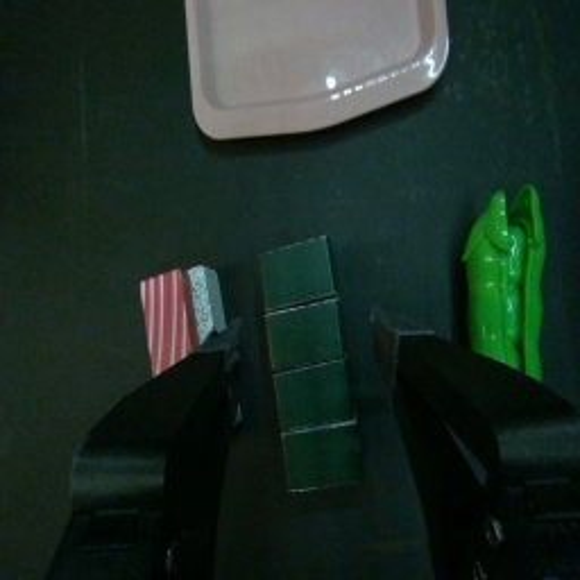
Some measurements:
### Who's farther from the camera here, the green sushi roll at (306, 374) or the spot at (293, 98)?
the spot at (293, 98)

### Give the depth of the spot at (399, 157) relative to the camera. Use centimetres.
about 21.4 cm

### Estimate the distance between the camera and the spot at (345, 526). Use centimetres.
about 20.1 cm

